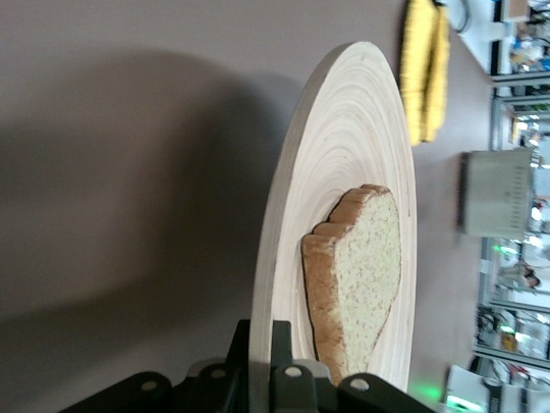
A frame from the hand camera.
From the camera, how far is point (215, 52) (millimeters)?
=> About 254 mm from the camera.
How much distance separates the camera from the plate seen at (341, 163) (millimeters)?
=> The plate seen at (341, 163) sits about 250 mm away.
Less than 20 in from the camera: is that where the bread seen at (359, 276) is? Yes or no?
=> yes
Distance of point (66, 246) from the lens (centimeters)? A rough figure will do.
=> Estimated at 18 cm.
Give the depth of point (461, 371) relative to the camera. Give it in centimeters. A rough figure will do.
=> It's about 116 cm away.
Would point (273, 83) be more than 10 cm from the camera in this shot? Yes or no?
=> yes
